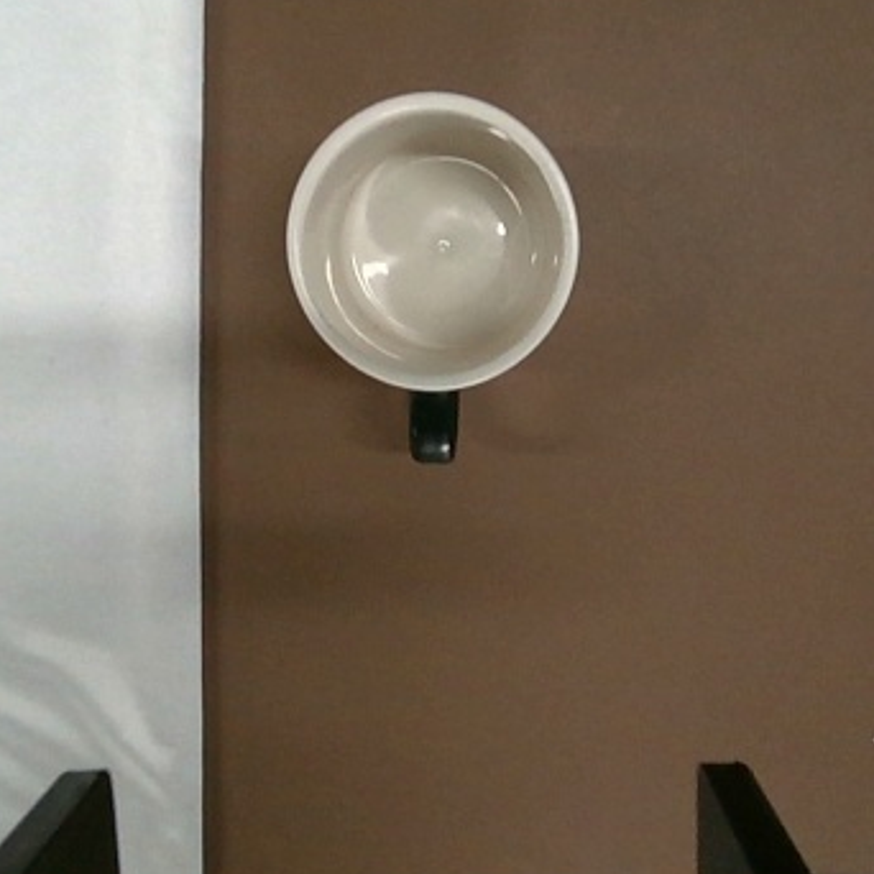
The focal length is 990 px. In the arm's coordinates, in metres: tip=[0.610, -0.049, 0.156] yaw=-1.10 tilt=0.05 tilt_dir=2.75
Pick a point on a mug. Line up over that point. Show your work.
Mug: at (433, 238)
Spot straight below the gripper: (463, 473)
Gap right in the picture ≈ -0.009 m
Gap up in the picture ≈ 0.097 m
Picture right, in the arm's axes = (cos(yaw), sin(yaw)) = (cos(-1.10), sin(-1.10)) = (0.454, -0.891)
Picture up, in the arm's axes = (-sin(yaw), cos(yaw)) = (0.891, 0.454)
Move = gap right × picture right + gap up × picture up = -0.009 × (0.454, -0.891) + 0.097 × (0.891, 0.454) = (0.082, 0.052) m
Target = tip + move = (0.610, -0.049) + (0.082, 0.052) = (0.692, 0.003) m
Length of the move = √(0.082² + 0.052²) = 0.097 m
Lined up before moving (within 0.02 m)? 0.097 ≥ 0.02, so no
